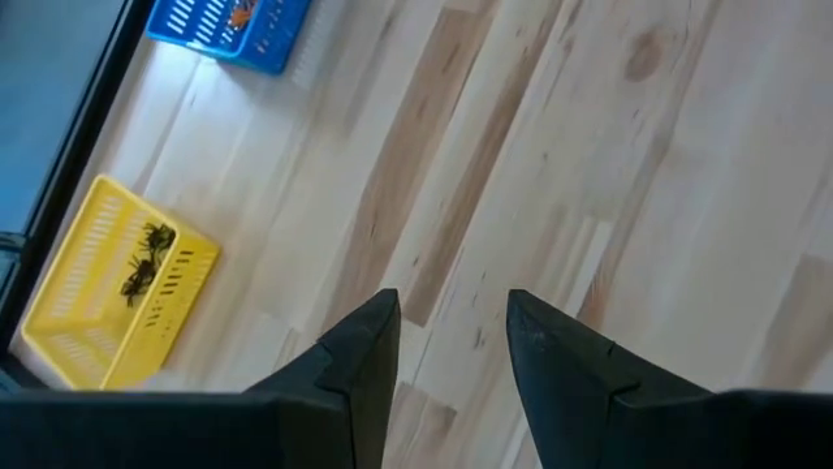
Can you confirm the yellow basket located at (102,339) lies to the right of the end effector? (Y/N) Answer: N
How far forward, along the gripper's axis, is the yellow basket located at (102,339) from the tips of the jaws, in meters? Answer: 0.226 m
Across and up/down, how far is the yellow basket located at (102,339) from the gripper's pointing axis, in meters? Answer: left: 0.298 m, then down: 0.159 m
